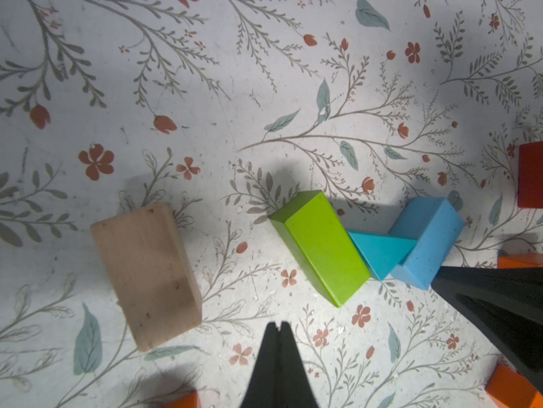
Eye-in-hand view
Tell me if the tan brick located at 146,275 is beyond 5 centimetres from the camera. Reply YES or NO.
YES
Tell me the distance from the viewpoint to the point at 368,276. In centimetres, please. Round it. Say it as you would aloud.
fourteen centimetres
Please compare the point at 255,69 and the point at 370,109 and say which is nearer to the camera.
the point at 255,69
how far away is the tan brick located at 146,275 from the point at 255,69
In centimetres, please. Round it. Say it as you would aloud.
twelve centimetres
